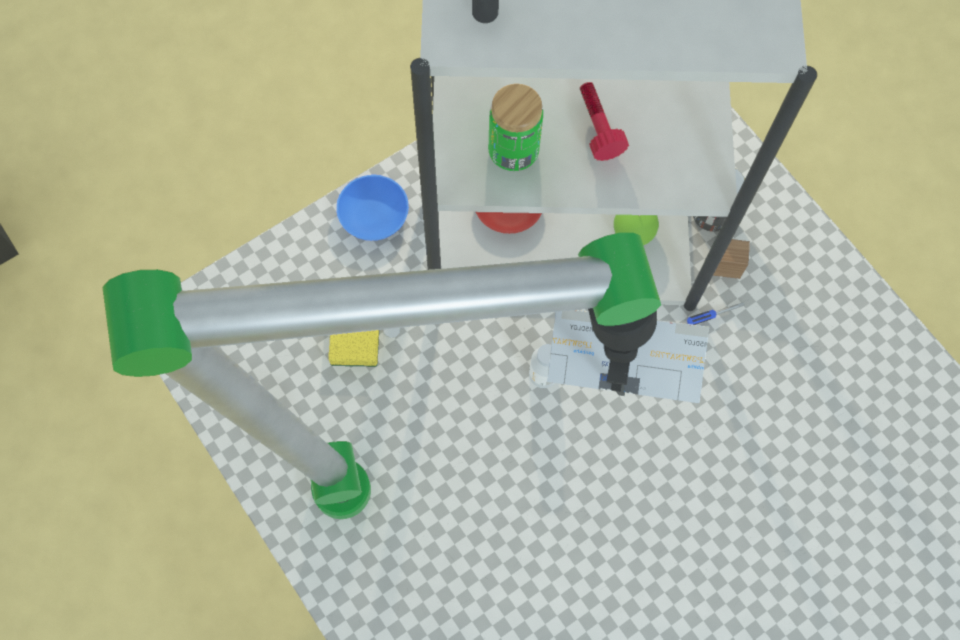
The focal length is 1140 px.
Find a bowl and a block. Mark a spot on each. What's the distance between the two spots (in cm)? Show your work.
Bowl: at (372, 207), depth ≈ 182.2 cm
Block: at (734, 260), depth ≈ 173.6 cm
Difference in the image plane ≈ 56.6 cm
Depth difference = 182.2 - 173.6 = 8.6 cm
Distance = sqrt(difference in the image plane^2 + depth difference^2) = sqrt(56.6^2 + 8.6^2) = 57.2 cm
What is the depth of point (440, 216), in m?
1.803
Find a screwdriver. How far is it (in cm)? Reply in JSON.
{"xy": [710, 315], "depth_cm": 175.3}
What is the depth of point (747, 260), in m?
1.737
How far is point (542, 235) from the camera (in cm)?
179.4
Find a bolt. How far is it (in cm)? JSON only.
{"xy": [606, 136], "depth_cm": 144.0}
